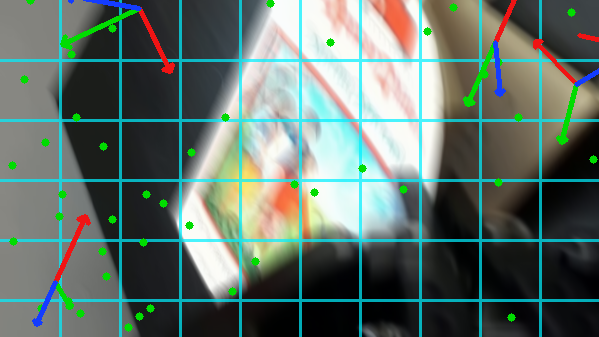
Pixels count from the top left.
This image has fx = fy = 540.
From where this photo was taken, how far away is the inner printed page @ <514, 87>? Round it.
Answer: 7 in
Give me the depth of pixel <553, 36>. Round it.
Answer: 8 in
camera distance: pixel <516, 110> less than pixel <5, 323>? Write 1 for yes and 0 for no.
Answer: 1
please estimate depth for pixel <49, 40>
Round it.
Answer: 26 in
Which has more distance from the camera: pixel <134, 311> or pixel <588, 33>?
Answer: pixel <134, 311>
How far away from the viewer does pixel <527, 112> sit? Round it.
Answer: 7 in
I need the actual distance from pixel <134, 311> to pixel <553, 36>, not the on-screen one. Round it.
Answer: 13 in
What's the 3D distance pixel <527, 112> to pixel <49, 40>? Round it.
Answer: 25 in
